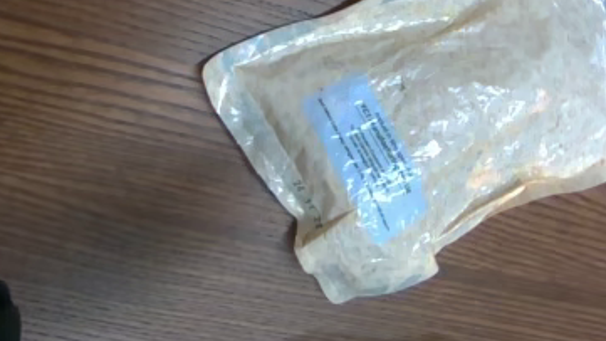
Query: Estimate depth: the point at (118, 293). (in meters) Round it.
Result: 0.27 meters.
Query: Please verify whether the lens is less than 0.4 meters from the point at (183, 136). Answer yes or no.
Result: Yes.
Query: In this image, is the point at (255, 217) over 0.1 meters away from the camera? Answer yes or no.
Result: Yes.
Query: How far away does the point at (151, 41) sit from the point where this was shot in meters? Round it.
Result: 0.25 meters.
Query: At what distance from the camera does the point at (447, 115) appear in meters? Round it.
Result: 0.26 meters.
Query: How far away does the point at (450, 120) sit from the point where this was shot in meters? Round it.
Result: 0.26 meters.
